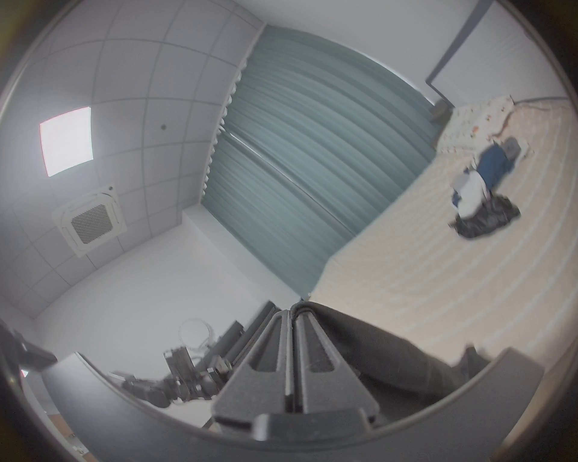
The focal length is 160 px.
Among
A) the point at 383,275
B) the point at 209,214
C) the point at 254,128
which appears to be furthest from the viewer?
the point at 209,214

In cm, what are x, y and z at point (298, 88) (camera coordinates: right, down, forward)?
(11.1, -165.1, 140.7)

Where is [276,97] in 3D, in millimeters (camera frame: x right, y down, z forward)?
(-153, -1649, 1558)

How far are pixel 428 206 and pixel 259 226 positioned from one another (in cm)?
227.7

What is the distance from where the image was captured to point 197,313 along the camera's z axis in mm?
2111

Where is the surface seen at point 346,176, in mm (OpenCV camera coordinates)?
(654, -623, 1650)

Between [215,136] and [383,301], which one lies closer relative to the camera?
[383,301]

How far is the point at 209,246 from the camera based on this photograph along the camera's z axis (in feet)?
8.958

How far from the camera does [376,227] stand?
1.244m

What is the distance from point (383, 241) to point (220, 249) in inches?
101.86

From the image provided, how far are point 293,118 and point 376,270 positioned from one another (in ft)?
5.931

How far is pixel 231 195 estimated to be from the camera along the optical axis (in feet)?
8.436

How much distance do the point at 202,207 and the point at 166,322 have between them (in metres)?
2.277

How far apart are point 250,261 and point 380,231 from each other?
231.8cm

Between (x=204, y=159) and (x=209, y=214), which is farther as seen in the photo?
(x=209, y=214)

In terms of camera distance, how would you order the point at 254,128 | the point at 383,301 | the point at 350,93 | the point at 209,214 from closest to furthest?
the point at 383,301 < the point at 350,93 < the point at 254,128 < the point at 209,214

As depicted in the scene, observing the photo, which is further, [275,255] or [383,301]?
[275,255]

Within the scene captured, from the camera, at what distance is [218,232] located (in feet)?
9.475

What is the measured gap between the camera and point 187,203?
275.7cm

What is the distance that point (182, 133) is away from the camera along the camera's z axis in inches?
65.54

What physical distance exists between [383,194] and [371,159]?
1.335 ft

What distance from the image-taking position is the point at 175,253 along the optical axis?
8.204ft

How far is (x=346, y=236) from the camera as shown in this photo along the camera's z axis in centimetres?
195.7
